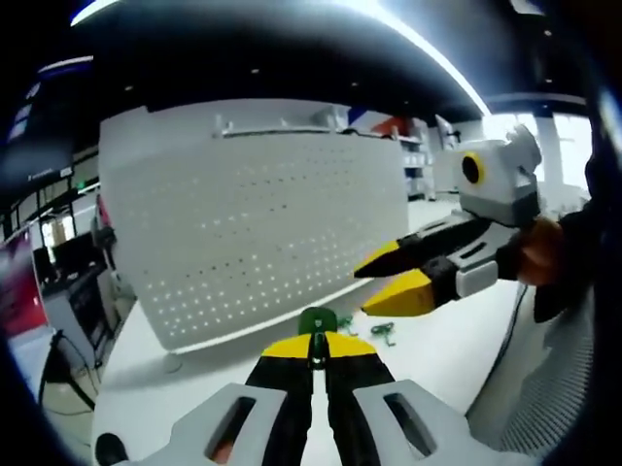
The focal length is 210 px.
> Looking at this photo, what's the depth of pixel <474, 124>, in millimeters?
3492 mm.
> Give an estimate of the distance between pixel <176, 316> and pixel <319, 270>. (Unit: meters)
0.311 m.
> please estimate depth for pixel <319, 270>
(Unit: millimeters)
445 mm.
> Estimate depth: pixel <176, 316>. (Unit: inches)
11.7 in.
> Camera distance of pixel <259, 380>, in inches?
2.4 in.
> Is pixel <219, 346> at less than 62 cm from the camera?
Yes.
